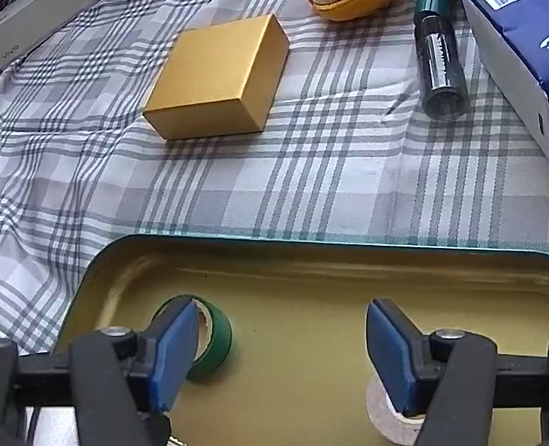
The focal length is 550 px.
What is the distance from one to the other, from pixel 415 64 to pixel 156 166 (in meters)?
0.202

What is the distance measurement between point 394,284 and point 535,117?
0.376 feet

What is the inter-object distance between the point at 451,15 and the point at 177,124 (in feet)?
0.696

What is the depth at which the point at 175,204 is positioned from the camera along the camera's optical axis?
14.94 inches

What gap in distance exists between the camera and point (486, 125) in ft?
0.979

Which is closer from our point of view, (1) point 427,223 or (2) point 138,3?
(1) point 427,223

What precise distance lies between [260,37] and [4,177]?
0.301 m

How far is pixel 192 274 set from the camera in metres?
0.348

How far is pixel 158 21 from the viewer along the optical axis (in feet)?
1.728

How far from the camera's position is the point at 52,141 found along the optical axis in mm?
481

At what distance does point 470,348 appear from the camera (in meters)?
0.091

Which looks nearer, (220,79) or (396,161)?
(396,161)

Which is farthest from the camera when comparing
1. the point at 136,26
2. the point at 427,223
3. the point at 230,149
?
the point at 136,26

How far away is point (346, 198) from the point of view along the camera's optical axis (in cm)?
31.8

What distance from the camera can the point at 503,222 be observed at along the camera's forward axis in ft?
0.877

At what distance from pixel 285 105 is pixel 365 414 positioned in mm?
216

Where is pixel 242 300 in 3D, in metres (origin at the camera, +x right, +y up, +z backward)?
(-0.019, -0.046, -0.323)

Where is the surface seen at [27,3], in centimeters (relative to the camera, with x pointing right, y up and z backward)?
(-32.9, 28.3, -62.9)

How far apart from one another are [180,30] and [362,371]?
362 millimetres

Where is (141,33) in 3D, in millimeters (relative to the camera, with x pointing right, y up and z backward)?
(-141, 196, -538)

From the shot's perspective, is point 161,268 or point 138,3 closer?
point 161,268

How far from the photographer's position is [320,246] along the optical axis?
0.289 metres

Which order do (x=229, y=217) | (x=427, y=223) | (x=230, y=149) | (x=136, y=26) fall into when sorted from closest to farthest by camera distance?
1. (x=427, y=223)
2. (x=229, y=217)
3. (x=230, y=149)
4. (x=136, y=26)
